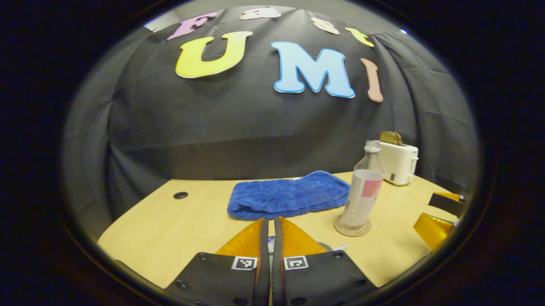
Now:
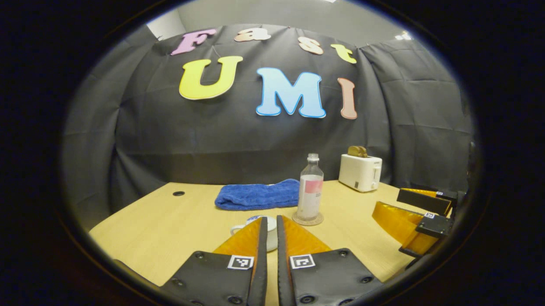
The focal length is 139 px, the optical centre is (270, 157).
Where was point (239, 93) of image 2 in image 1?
[251, 69]
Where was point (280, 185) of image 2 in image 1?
[308, 179]
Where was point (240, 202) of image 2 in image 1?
[262, 209]
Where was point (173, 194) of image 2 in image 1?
[176, 195]
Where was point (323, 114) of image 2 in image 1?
[352, 94]
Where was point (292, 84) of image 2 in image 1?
[314, 59]
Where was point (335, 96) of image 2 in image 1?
[361, 75]
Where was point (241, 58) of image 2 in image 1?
[250, 32]
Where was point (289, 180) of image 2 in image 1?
[318, 173]
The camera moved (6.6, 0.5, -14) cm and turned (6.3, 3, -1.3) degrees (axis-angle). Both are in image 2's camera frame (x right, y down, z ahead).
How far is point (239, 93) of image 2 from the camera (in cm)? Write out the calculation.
Match in image 1: (251, 69)
Lens distortion: too large to triangulate
Depth ≈ 67.0 cm
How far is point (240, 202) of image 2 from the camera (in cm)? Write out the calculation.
Match in image 1: (262, 209)
Lens distortion: too large to triangulate
Depth ≈ 45.2 cm
